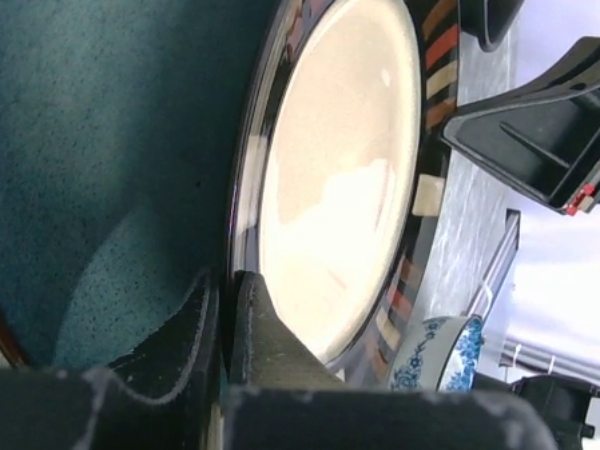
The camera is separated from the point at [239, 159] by 0.127 m.
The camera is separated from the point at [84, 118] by 0.150 m.
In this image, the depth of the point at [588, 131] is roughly 0.308 m.
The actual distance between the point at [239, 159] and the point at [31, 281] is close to 0.073 m.
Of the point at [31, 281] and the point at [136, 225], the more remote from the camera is the point at [136, 225].
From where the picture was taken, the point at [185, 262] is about 0.196 m away.
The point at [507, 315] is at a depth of 0.897 m.
